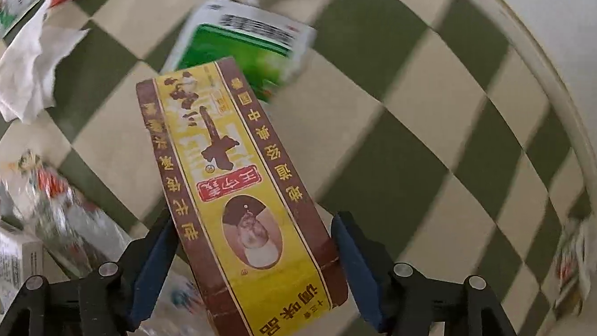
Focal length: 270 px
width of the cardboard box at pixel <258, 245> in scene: 55 mm
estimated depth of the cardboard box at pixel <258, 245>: 101 mm
